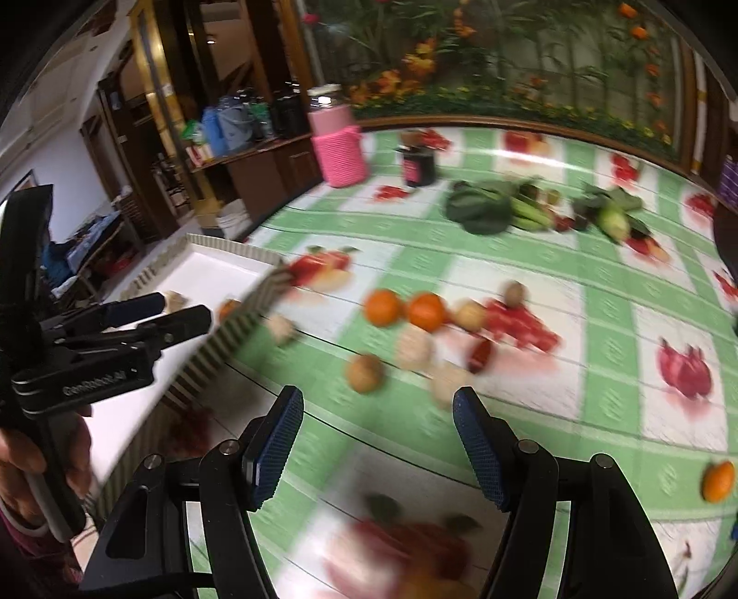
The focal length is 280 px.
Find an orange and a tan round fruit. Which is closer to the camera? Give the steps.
Orange: at (383, 306), depth ≈ 21.6 cm
Tan round fruit: at (365, 371), depth ≈ 17.9 cm
Comparison: 17.9 < 21.6
Closer to the camera: tan round fruit
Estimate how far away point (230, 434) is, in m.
0.18
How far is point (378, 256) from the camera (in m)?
0.29
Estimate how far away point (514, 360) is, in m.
0.19
